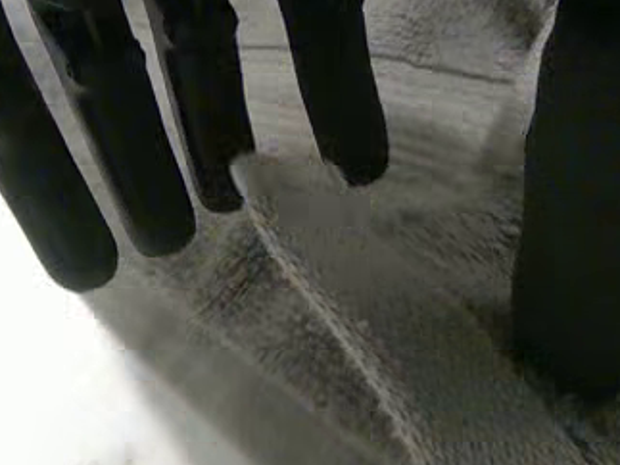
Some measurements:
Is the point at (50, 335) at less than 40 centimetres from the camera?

Yes.

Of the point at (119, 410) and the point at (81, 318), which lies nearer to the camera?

The point at (119, 410).

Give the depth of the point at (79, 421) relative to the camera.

19.2 centimetres.

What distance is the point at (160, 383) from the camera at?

18.3 centimetres.

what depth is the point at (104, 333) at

20.8 centimetres.

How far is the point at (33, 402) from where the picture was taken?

20.8 centimetres.

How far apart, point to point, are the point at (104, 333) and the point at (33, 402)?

2.9 centimetres.

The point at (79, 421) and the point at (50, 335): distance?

4.2 centimetres.

